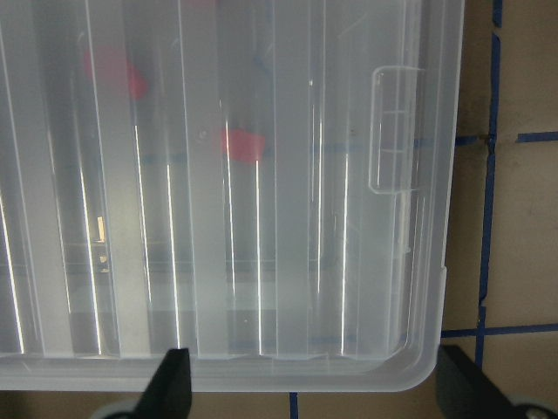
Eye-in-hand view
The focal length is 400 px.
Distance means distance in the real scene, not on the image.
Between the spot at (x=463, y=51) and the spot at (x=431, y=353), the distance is 0.32 m.
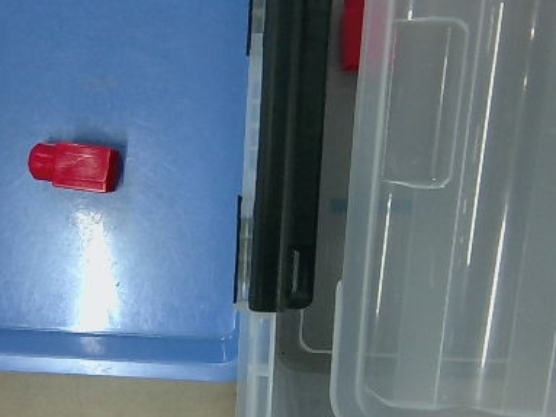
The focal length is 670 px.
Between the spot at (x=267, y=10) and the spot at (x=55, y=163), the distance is 0.21 m.
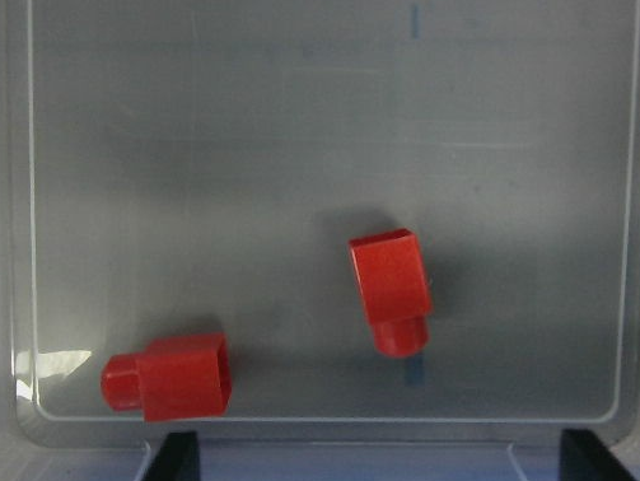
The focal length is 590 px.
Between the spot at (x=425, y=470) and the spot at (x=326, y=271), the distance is 0.11 m.
